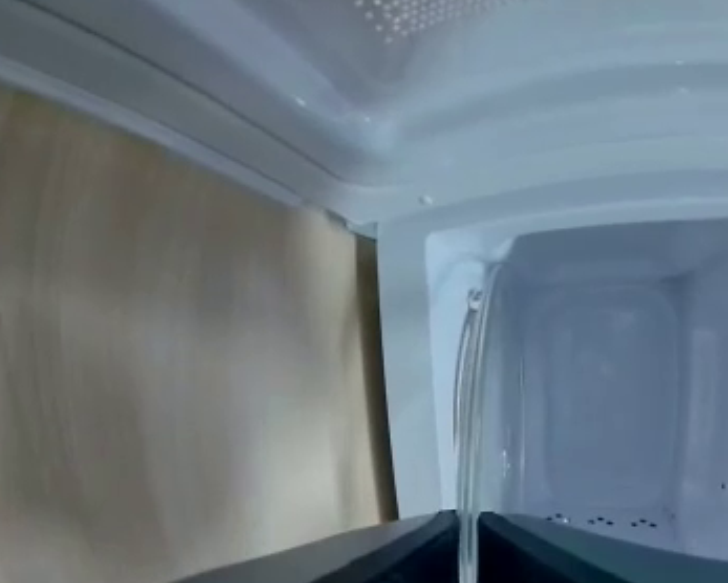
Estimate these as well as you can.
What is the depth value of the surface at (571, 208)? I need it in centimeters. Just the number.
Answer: 10.3
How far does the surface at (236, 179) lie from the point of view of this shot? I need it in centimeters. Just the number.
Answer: 12.1
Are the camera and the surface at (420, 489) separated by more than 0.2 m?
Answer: Nope.
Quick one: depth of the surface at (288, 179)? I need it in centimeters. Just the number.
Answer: 12.4
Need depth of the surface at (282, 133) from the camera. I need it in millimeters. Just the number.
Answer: 101
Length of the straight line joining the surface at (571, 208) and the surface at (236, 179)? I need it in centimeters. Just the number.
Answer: 12.4
